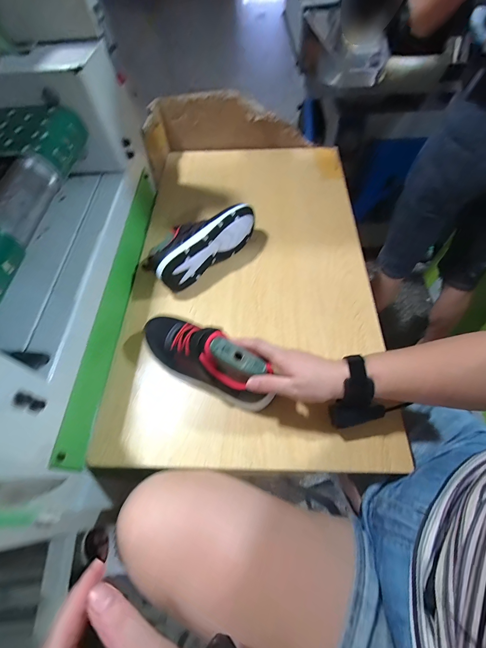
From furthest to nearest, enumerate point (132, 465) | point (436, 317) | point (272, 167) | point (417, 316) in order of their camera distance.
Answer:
point (417, 316) → point (436, 317) → point (272, 167) → point (132, 465)

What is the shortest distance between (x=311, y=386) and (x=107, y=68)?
62.4cm

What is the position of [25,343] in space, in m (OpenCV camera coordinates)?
(-0.285, 0.025, 0.382)

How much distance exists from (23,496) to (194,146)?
0.886m

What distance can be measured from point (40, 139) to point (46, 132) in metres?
0.018

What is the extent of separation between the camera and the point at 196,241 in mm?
542

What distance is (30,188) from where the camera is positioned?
38.4 centimetres

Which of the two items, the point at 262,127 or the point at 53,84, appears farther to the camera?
the point at 262,127

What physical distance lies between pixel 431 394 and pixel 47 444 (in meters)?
0.478

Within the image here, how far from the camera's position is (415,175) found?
70.8 cm

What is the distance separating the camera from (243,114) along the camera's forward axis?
75.4 cm

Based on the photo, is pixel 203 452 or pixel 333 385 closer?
pixel 333 385

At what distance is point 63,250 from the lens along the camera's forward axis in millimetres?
489

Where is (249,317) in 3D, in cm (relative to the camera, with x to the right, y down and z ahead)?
(1.2, -1.2, 55.5)

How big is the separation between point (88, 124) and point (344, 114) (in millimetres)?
925

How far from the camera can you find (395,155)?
114.6cm

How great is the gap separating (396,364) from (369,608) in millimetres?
262

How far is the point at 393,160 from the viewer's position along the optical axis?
116.6 centimetres

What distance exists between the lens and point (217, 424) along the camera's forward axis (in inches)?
17.72

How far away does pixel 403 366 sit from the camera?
1.215ft

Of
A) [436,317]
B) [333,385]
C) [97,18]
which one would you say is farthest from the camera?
[436,317]

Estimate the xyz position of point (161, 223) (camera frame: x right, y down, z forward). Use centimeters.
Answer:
(-19.9, -24.7, 71.7)

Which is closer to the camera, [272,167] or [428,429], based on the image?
[428,429]
